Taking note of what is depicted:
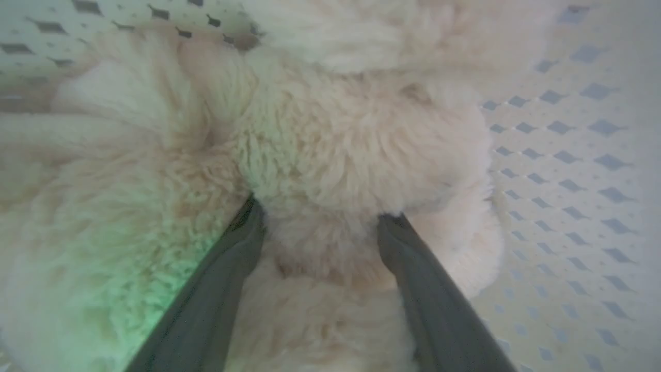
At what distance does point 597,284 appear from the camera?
21.4 cm

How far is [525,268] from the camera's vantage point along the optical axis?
0.705 ft

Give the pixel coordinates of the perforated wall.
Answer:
[568, 181]

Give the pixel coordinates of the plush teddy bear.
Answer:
(335, 155)

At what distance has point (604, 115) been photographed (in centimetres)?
18.4

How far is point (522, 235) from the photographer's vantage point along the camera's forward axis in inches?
8.17

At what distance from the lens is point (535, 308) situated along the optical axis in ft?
0.723

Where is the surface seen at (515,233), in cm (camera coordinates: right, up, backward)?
(15.7, -4.5, -20.7)

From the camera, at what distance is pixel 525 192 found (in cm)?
19.7

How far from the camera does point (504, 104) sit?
183mm

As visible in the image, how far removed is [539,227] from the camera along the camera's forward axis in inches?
8.00
